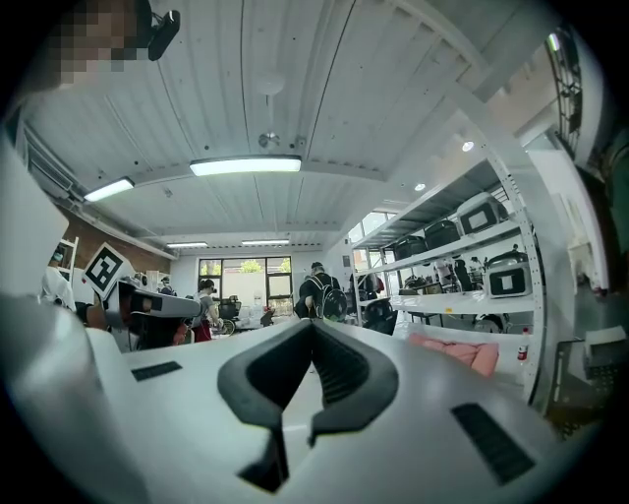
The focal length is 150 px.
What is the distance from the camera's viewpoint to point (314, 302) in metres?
1.845

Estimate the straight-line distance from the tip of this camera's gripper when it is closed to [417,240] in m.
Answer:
1.622

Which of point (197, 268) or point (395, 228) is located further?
point (197, 268)

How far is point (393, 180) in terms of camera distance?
1911mm

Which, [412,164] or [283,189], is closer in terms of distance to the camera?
[412,164]

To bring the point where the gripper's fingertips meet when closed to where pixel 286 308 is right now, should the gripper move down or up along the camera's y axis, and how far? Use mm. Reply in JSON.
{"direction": "down", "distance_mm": 1982}

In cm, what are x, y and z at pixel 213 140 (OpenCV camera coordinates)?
(-114.3, -125.2, 125.6)

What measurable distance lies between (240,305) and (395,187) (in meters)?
5.192

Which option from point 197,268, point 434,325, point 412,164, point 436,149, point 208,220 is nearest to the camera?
point 436,149

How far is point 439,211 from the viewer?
1195 millimetres

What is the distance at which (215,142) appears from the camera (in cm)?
129.2

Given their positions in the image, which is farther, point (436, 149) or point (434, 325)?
point (434, 325)

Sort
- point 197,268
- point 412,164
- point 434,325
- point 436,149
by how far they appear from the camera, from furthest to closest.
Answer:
point 197,268, point 434,325, point 412,164, point 436,149

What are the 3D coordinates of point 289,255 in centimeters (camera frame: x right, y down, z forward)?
(-96.3, 16.7, 557.5)

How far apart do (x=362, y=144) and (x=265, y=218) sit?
2.448 m

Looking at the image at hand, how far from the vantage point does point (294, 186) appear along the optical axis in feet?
7.637

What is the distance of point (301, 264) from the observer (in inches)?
214.71

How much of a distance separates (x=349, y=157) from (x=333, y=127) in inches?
20.12

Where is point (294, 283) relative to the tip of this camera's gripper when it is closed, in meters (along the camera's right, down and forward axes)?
(-0.724, 1.122, 5.093)

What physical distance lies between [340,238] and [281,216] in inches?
73.96

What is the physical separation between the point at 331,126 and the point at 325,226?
2.625 metres

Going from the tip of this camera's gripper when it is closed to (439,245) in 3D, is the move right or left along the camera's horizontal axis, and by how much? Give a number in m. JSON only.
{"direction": "right", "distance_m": 1.057}

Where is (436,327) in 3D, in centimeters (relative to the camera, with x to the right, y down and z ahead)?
(140.8, 88.0, 132.0)

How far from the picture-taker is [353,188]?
2.506 metres

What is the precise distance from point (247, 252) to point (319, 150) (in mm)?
4612

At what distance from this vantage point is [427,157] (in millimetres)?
1378

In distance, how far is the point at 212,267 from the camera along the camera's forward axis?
195.35 inches
